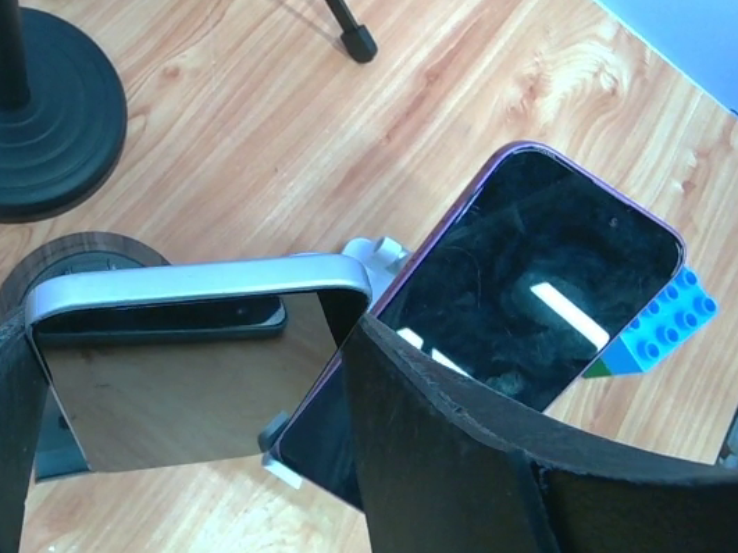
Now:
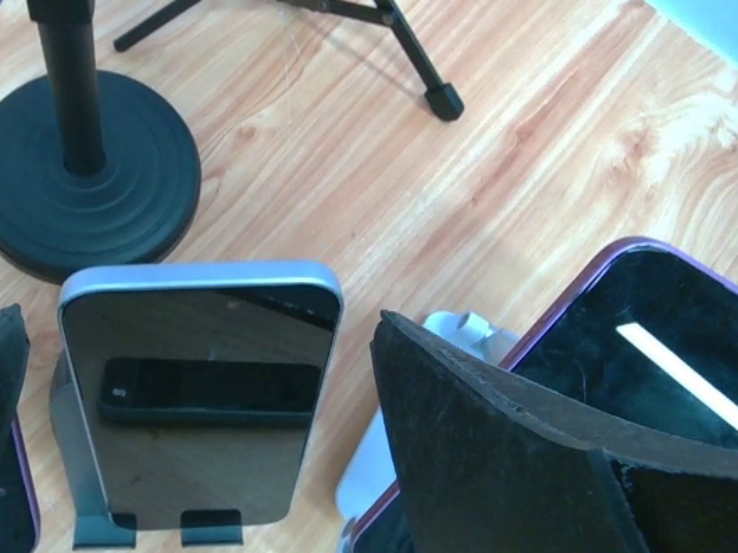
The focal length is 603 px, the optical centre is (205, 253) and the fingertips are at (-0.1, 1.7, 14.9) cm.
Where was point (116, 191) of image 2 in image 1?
[41, 126]
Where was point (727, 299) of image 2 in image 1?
[594, 192]
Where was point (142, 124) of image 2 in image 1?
[67, 61]
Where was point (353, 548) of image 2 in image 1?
[279, 445]
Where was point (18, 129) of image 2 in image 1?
out of view
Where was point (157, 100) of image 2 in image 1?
[82, 38]
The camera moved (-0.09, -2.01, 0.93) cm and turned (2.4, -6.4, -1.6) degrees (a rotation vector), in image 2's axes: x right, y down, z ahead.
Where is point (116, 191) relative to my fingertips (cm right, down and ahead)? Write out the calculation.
In image 1: (41, 126)
Lens distortion: small
Without the rotation = (41, 126) rotated by (-2.4, 6.4, 1.6) degrees = (116, 151)
Disparity in y = 151 - 191 = -40 px
Pixels from centre = 151 - 253 = -102 px
Depth = (focal length * move down - pixels from centre * move ahead) / disparity = (603 * (-2.01) - (-102) * 0.93) / (-40) = (-1212.03 - (-94.86)) / (-40) = -1117.17 / (-40) = 27.9 cm
Right of the camera = (x - centre x) * depth / focal length = (116 - 205) * 27.9 / 603 = -4.1 cm
Down from the camera = (y - centre y) * depth / focal length = (191 - 253) * 27.9 / 603 = -2.9 cm
From the fingertips = (right, down, depth) - fingertips = (-4.1, -2.9, 27.9) - (-0.1, 1.7, 14.9) = (-4.0, -4.6, 13.0) cm
If I closed now, would that point be between the fingertips? no
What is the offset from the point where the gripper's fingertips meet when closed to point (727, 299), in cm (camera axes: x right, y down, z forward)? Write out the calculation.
In image 1: (594, 192)
Lens distortion: small
Without the rotation = (594, 192) rotated by (-2.4, 6.4, 1.6) degrees = (697, 226)
Disparity in y = 226 - 299 = -73 px
Pixels from centre = 226 - 253 = -27 px
Depth = (focal length * move down - pixels from centre * move ahead) / disparity = (603 * (-2.01) - (-27) * 0.93) / (-73) = (-1212.03 - (-25.11)) / (-73) = -1186.92 / (-73) = 16.3 cm
Right of the camera ≈ 14.3 cm
Down from the camera ≈ 1.3 cm
From the fingertips = (right, down, depth) - fingertips = (14.3, 1.3, 16.3) - (-0.1, 1.7, 14.9) = (14.4, -0.4, 1.4) cm
If I closed now, would that point be between the fingertips? no
